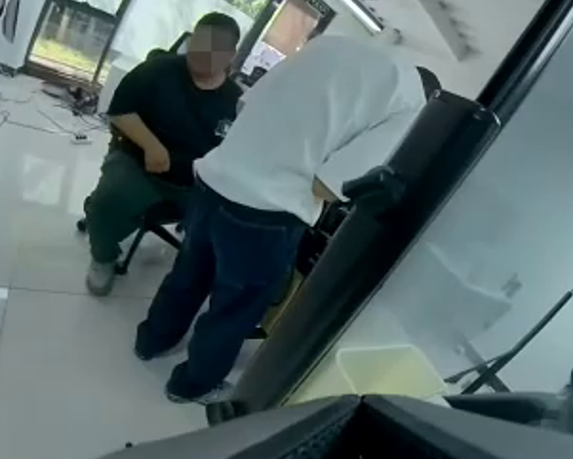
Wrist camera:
Q: In terms of depth, which comes first from the camera: the surface at (259, 160) or the surface at (368, 362)?
A: surface at (368, 362)
Q: Is the surface at (294, 330) further back in the scene than the surface at (257, 199)?
A: no
Q: Which is closer to where the photo was taken from, the surface at (377, 374) or the surface at (433, 107)?
A: surface at (433, 107)
Q: Depth reading at the surface at (374, 370), in mm? Number only.
A: 234
